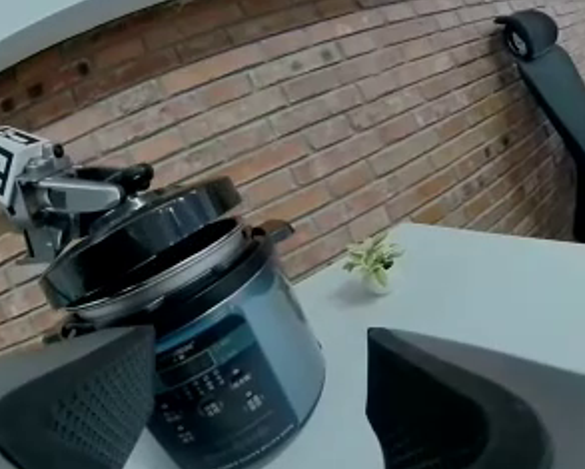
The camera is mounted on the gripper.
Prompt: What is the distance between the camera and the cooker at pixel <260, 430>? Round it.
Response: About 9 inches

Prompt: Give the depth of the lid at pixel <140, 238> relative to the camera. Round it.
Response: About 8 inches

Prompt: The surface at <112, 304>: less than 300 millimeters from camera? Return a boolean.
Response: True

